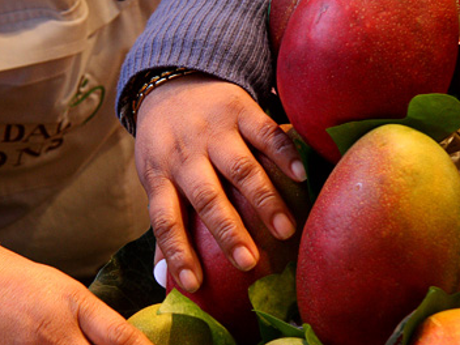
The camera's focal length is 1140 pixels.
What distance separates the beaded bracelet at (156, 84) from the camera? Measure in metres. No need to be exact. 0.84 m
